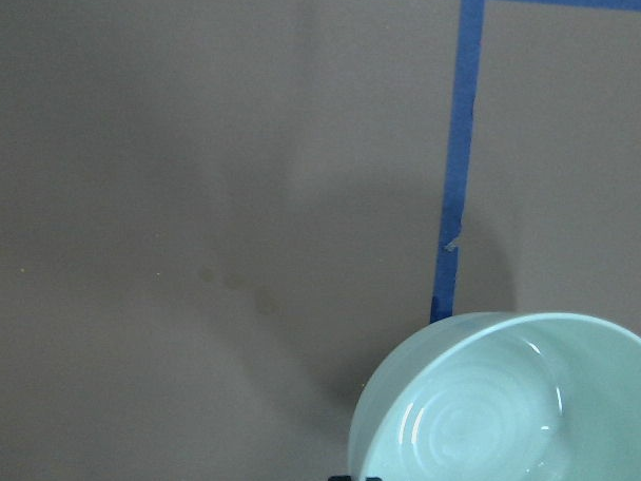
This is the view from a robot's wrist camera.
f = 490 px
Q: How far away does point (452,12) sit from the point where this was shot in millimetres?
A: 191mm.
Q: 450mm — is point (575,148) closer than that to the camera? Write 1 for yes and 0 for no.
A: 1
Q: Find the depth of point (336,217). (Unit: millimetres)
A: 203mm.
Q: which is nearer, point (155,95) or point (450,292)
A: Point (155,95).
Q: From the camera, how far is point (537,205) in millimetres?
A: 211mm.
